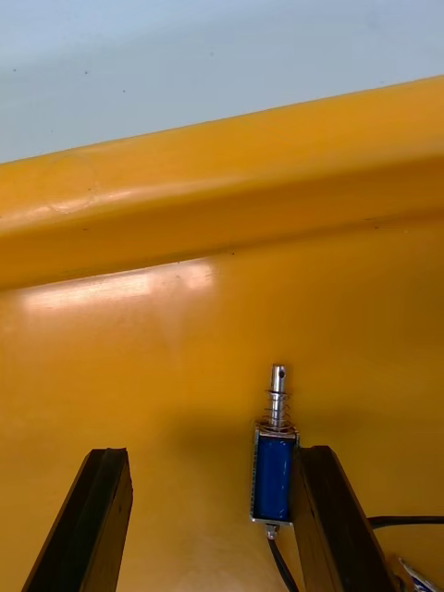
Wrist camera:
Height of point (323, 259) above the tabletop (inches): 0.0
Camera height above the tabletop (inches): 5.6
